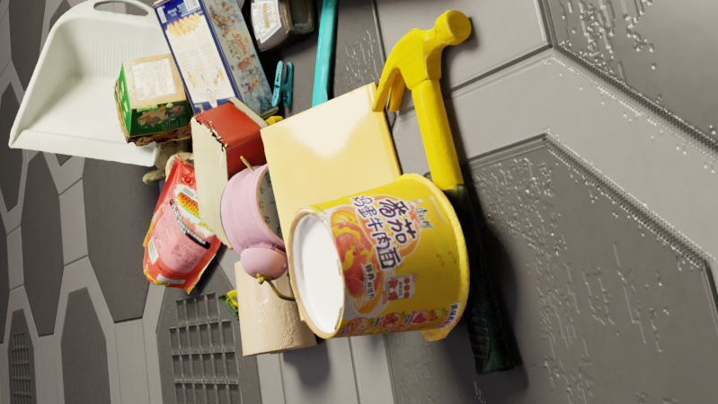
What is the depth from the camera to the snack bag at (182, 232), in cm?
118.2
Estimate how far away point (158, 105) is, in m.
1.14
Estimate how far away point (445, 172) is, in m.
0.70
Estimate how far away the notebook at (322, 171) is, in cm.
82.9
